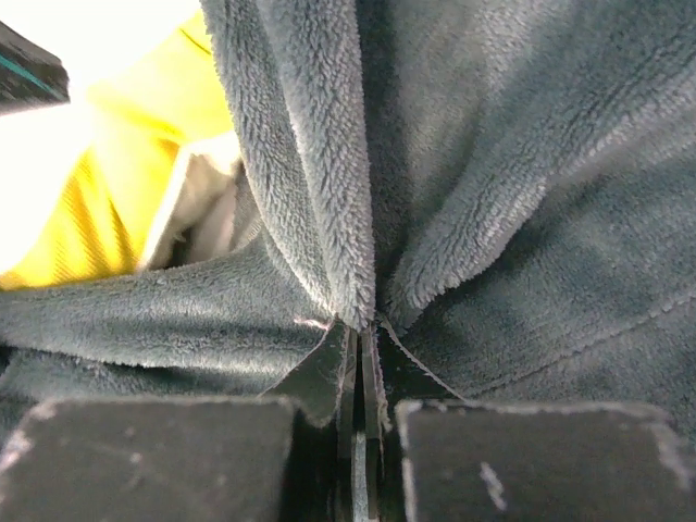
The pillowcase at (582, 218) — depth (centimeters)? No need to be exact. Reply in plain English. The pillowcase at (582, 218) appears at a camera distance of 11 cm.
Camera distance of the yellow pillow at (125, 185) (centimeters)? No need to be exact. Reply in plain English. The image puts the yellow pillow at (125, 185) at a depth of 18 cm.
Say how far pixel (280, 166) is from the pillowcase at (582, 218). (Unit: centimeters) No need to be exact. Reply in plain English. The segment joining pixel (280, 166) and the pillowcase at (582, 218) has a length of 8 cm.
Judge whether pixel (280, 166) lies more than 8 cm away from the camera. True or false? true
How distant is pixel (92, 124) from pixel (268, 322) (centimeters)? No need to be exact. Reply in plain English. Straight-line distance, pixel (268, 322) to pixel (92, 124): 10 cm.
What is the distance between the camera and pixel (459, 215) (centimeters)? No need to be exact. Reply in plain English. Pixel (459, 215) is at a depth of 12 cm.
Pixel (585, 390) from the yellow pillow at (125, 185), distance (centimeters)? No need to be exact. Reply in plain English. The straight-line distance between pixel (585, 390) and the yellow pillow at (125, 185) is 17 cm.
